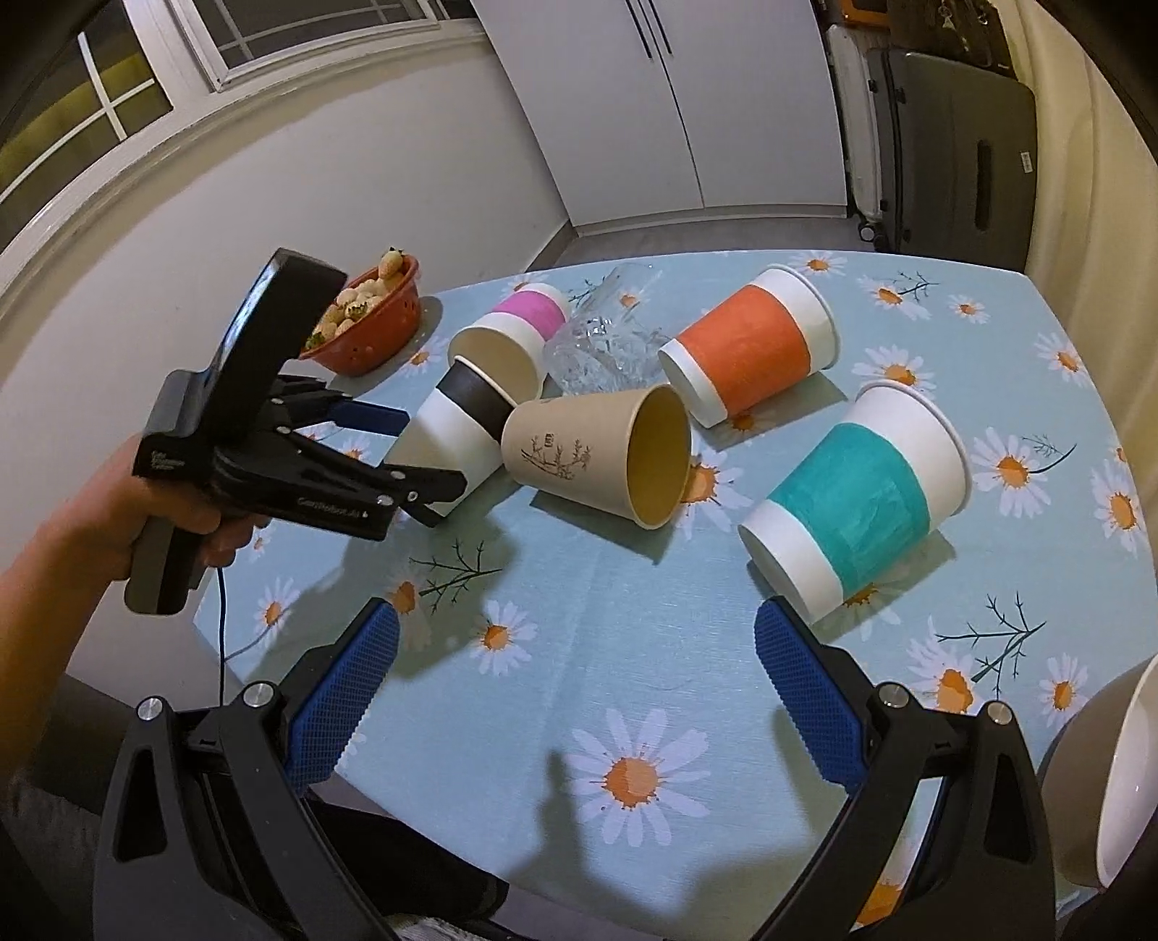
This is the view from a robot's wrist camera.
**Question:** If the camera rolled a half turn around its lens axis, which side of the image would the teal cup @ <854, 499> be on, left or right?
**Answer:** Left.

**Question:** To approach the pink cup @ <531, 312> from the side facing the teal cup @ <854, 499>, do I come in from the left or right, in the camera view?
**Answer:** Right.

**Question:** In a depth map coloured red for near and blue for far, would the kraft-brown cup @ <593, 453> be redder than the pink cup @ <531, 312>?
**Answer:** Yes.

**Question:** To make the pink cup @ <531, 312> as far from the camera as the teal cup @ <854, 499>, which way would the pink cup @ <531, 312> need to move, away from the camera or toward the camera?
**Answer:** Toward the camera.

